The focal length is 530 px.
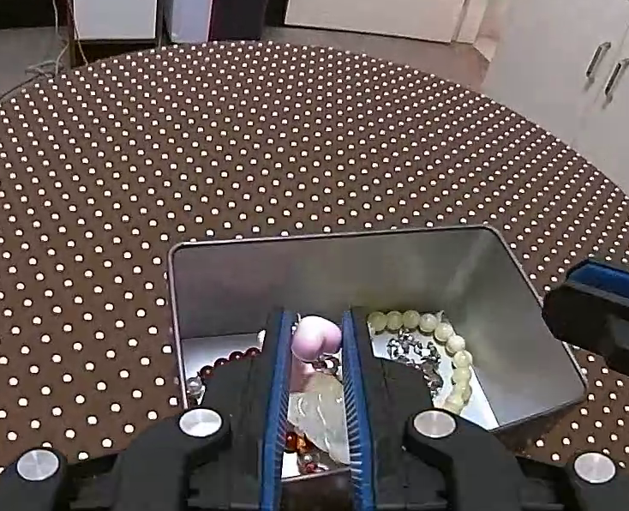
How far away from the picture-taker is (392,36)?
2.258m

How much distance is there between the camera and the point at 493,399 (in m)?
0.233

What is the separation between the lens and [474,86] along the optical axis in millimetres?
2108

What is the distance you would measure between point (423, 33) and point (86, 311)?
7.791 feet

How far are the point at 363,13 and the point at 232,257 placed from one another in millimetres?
2219

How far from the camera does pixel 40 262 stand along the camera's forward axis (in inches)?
9.74

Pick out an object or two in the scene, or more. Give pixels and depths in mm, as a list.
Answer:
- metal tin (520, 315): 212 mm
- polka-dot table (40, 273): 244 mm

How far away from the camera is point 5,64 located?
5.277 feet

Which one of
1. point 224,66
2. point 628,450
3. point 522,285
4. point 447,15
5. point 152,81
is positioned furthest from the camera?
point 447,15

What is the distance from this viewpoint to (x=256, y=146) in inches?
13.65

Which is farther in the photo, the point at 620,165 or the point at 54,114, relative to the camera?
the point at 620,165

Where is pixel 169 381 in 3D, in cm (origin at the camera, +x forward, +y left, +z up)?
(22.2, 6.3, -5.6)

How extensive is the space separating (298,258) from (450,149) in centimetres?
22.5

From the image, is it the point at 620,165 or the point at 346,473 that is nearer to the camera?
the point at 346,473

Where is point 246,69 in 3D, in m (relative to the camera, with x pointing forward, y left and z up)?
(0.414, 0.057, 0.152)

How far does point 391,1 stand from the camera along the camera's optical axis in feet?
6.916

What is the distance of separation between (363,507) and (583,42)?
1227mm

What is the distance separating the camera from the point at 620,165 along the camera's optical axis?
3.197ft
